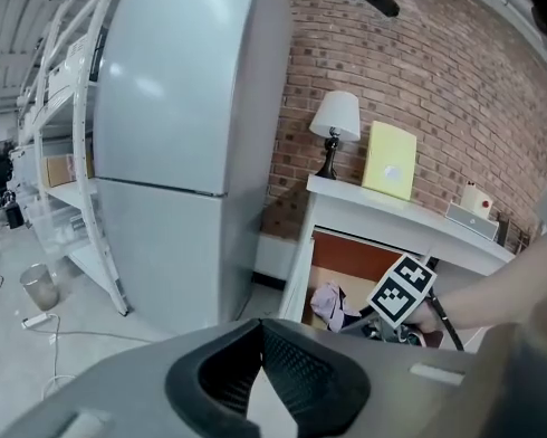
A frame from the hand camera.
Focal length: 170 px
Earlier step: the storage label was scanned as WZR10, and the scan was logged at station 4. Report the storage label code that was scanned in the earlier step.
WZR10
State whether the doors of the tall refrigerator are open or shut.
The refrigerator doors are shut.
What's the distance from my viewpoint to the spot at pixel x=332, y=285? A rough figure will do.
35 centimetres or so.
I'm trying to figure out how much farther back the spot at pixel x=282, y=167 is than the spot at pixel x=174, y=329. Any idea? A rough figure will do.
32 centimetres farther.
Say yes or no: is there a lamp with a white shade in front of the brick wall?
Yes, there is a lamp with a white shade in front of the brick wall.
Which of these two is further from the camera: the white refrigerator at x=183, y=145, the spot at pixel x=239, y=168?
the spot at pixel x=239, y=168
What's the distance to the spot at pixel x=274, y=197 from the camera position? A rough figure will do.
It's roughly 94 centimetres from the lens.
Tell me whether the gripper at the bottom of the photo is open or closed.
The gripper is closed, with its black fingers meeting.
